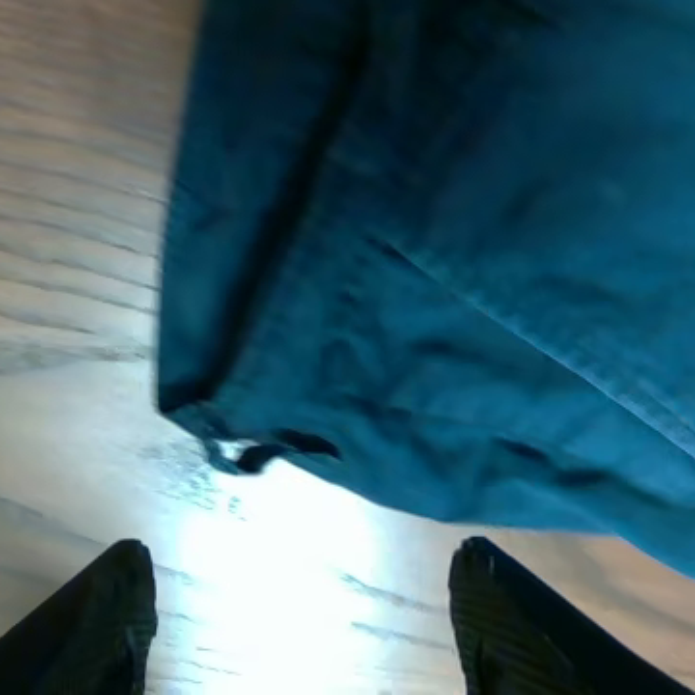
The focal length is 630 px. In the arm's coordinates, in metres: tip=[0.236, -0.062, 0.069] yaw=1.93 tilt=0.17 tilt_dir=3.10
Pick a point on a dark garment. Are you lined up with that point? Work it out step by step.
Dark garment: at (541, 259)
Spot straight below the gripper: (284, 421)
Gap right in the image ≈ 0.063 m
Gap up in the image ≈ 0.036 m
Image right, in the arm's axes = (cos(yaw), sin(yaw)) = (cos(1.93), sin(1.93)) = (-0.352, 0.936)
Image up, in the arm's axes = (-sin(yaw), cos(yaw)) = (-0.936, -0.352)
Move = gap right × image right + gap up × image up = 0.063 × (-0.352, 0.936) + 0.036 × (-0.936, -0.352) = (-0.056, 0.046) m
Goal = tip + move = (0.236, -0.062) + (-0.056, 0.046) = (0.180, -0.016) m
Distance to move = √((-0.056)² + 0.046²) = 0.072 m
Lined up (within 0.02 m)? 0.072 ≥ 0.02, so no
